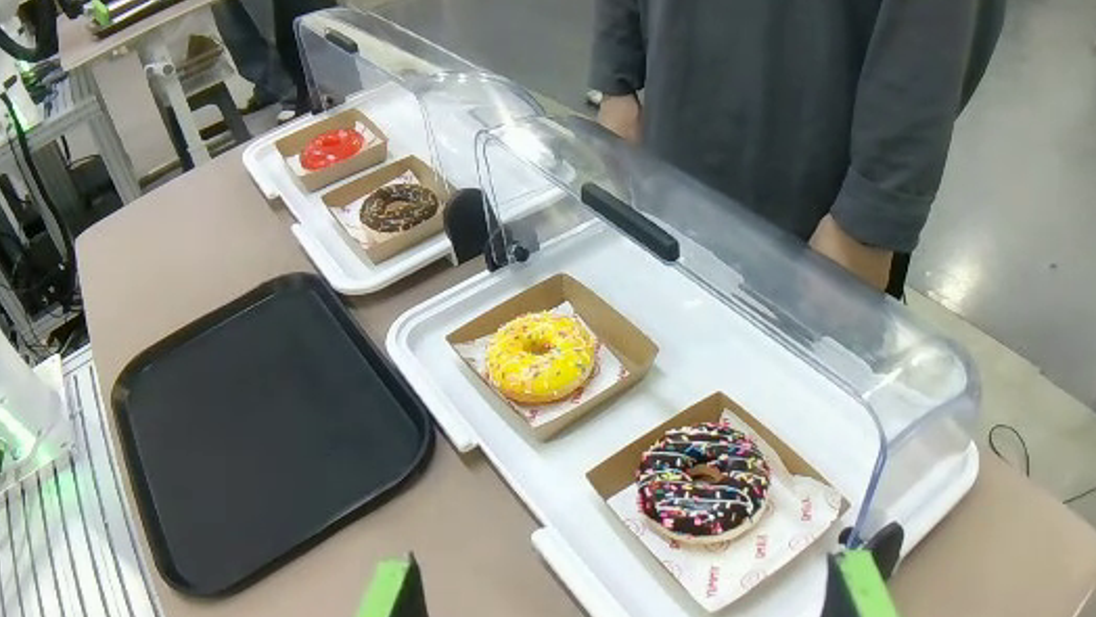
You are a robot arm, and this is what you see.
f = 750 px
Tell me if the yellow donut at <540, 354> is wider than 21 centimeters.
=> No
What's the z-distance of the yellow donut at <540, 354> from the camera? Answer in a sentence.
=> The camera sees the yellow donut at <540, 354> at a depth of 62.5 centimeters.
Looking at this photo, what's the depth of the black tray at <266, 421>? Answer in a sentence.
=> The z-distance from the camera to the black tray at <266, 421> is 64.3 centimeters.
